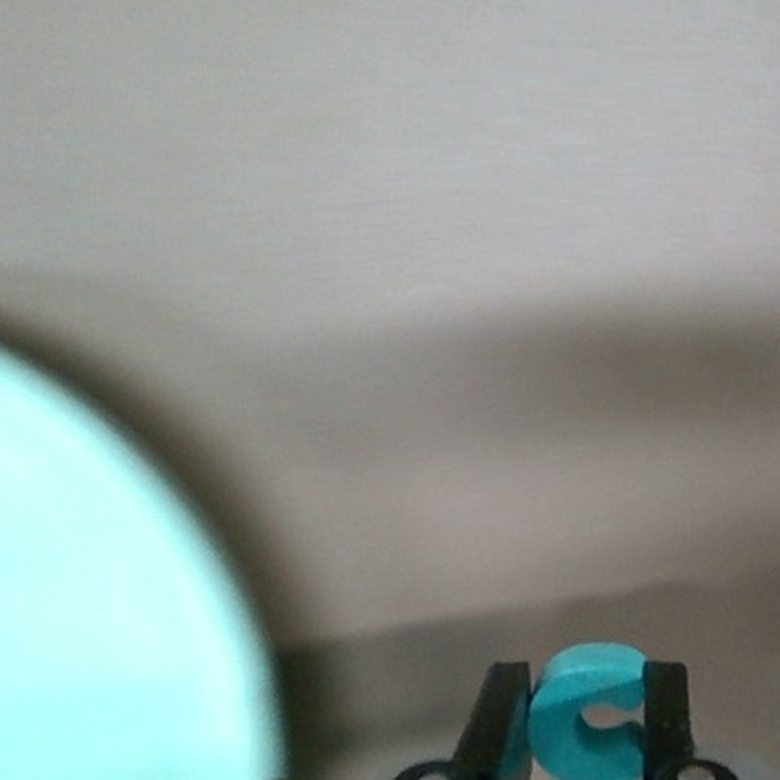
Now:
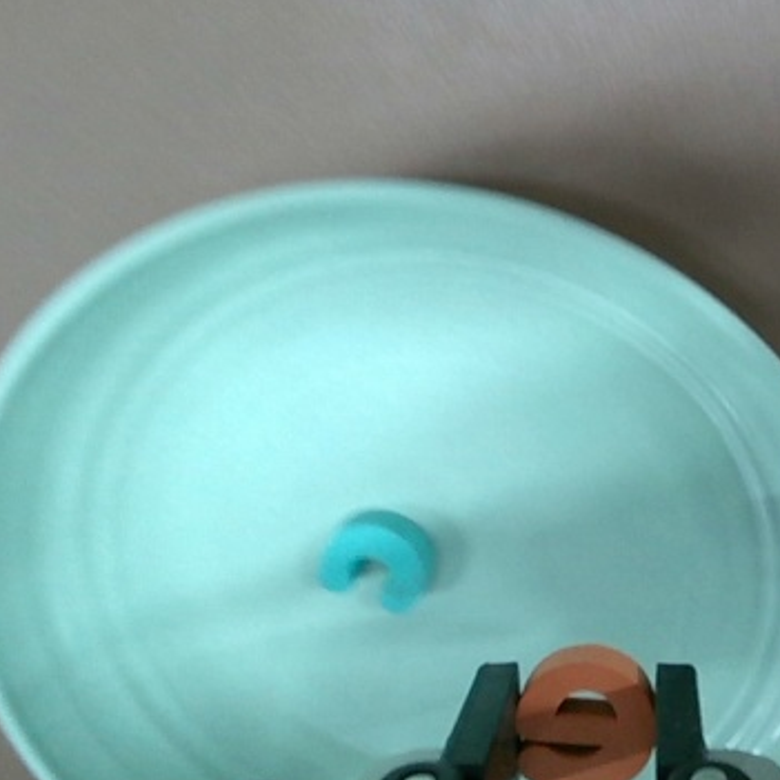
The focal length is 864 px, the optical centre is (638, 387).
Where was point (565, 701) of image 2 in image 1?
moved
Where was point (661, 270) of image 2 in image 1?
[47, 408]
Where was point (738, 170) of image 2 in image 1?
[208, 327]
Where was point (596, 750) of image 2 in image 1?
moved
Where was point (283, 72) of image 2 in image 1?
out of view
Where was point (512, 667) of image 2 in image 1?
on the gripper
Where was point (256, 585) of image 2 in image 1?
out of view
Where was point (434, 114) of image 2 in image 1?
out of view
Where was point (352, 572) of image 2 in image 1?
out of view
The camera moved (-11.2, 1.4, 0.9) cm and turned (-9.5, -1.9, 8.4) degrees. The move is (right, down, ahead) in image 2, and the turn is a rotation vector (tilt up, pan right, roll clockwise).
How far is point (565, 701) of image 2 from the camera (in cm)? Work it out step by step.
Match in image 1: it moved, so can't triangulate
Depth ≈ 15.0 cm
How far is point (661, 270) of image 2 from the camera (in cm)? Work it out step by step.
Match in image 1: (47, 408)
Lens distortion: small
Without the rotation = (47, 408) rotated by (9.5, 1.9, -8.4) degrees = (86, 348)
Shift in x = 86 − 661 = -575 px
Pixels from centre = 86 − 638 = -552 px
Depth = (focal length × move right − pixels from centre × move ahead) / shift = (864 × (-11.2) − (-552) × 0.9) / (-575) = (-9676.8 − (-496.8)) / (-575) = -9180 / (-575) = 16.0 cm
